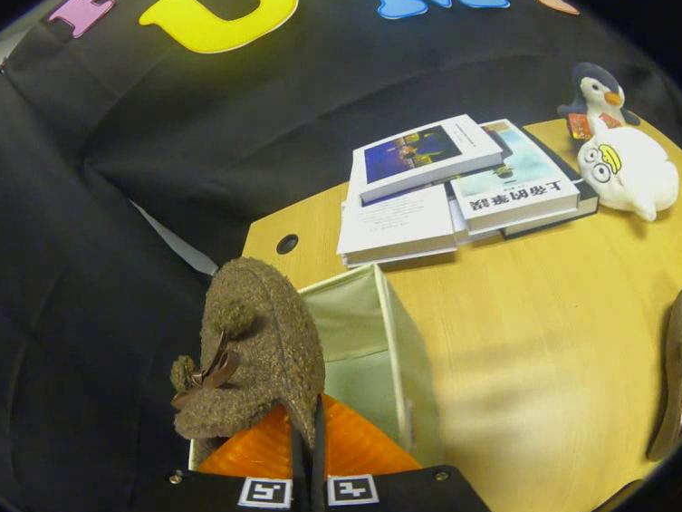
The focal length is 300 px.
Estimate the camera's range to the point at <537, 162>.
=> 0.346 metres
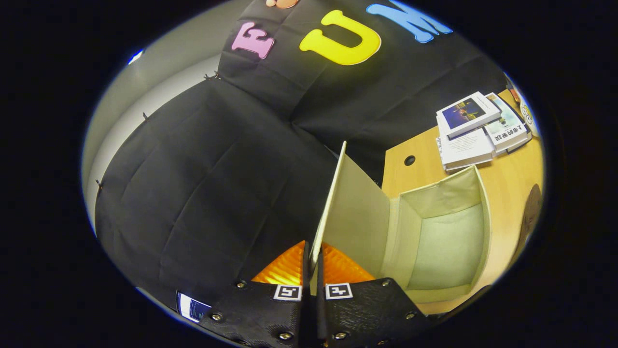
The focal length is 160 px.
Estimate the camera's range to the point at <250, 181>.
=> 0.669 metres
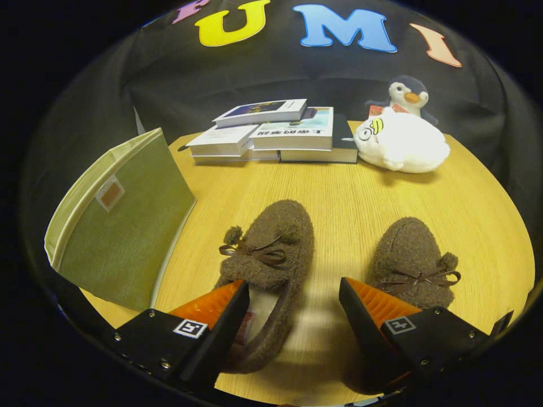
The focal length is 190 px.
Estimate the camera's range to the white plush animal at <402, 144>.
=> 0.244 metres
